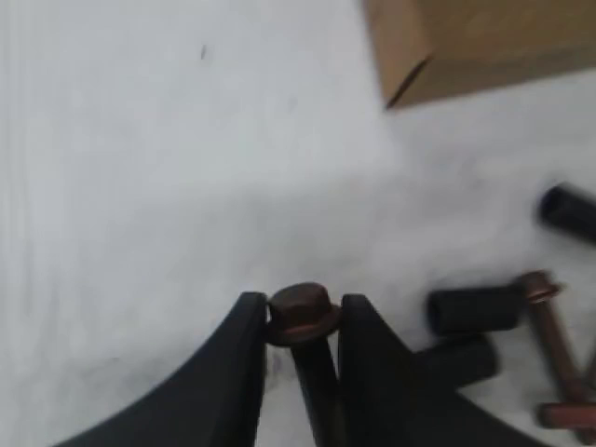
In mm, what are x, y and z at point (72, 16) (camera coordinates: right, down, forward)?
(-104, -86, 213)

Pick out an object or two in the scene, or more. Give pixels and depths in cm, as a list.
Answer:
- copper-coloured bolt (303,308): 10.8 cm

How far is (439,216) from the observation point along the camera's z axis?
206mm

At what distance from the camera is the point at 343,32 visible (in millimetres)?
218

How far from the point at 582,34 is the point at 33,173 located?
0.245 metres

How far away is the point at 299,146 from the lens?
0.207 meters

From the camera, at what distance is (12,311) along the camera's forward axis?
189 mm

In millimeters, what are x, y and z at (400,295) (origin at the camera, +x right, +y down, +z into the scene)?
(44, 40, 199)

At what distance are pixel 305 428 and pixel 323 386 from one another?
0.292 ft

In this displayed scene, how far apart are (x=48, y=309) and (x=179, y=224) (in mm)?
62

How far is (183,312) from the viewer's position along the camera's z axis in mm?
191

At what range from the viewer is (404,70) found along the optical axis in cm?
18.8

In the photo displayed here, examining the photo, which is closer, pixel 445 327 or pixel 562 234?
pixel 445 327

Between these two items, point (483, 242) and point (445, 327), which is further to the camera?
point (483, 242)

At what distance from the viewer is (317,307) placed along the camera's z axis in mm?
108

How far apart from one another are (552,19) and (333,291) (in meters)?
0.160

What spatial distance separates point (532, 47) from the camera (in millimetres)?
191
